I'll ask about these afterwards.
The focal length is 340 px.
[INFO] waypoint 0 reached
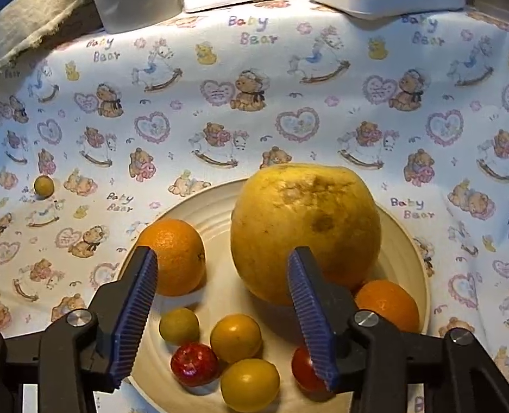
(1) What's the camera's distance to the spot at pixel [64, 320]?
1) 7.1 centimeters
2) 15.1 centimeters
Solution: 1
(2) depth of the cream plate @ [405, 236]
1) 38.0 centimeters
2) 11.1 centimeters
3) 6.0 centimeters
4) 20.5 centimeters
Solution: 4
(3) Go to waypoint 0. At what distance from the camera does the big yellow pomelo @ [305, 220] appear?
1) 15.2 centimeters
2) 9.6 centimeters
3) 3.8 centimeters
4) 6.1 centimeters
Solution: 1
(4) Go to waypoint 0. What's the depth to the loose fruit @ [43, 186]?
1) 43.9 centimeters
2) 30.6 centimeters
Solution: 2
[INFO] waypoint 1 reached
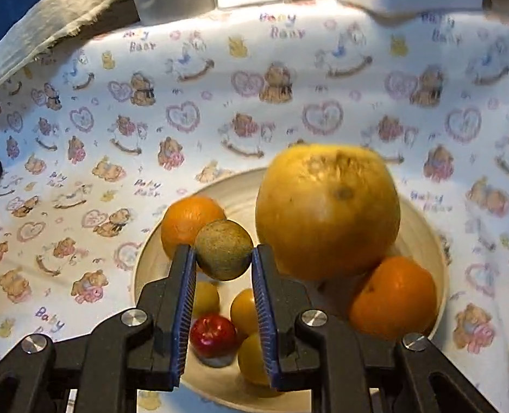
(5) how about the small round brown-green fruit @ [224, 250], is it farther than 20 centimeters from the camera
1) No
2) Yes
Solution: 1
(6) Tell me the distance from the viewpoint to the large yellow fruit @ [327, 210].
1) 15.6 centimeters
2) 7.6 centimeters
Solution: 1
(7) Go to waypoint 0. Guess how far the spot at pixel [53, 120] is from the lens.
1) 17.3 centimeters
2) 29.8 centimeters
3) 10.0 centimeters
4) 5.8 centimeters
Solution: 2
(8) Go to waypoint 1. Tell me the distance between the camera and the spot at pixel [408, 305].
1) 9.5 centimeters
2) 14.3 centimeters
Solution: 2
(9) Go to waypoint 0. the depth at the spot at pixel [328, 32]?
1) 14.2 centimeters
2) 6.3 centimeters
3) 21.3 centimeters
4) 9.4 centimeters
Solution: 3
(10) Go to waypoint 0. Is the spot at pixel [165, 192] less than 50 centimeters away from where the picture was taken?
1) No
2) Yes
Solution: 2
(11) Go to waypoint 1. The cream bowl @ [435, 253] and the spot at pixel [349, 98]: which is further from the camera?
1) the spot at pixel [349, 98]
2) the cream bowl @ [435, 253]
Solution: 1
